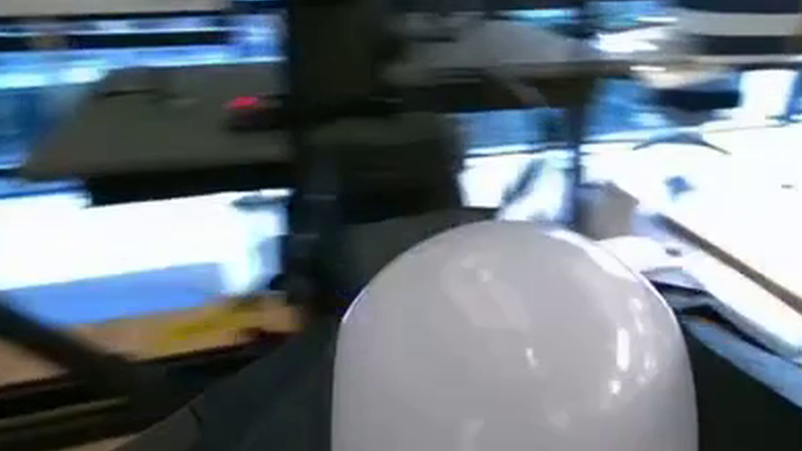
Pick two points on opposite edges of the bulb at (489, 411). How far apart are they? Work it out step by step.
Actual size ≈ 4.9 cm
Edge pixels: (335, 411), (693, 411)
Apparent size = 693 − 335 = 358 px
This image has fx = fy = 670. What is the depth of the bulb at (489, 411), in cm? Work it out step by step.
Distance = focal length × actual size ÷ apparent size = 670 × 4.9 ÷ 358 = 9.2 cm
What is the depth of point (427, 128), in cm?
24.5
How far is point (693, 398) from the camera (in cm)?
9.3
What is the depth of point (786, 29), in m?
2.119
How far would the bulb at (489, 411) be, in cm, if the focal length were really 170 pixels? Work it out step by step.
Distance = focal length × actual size ÷ apparent size = 170 × 4.9 ÷ 358 = 2.3 cm
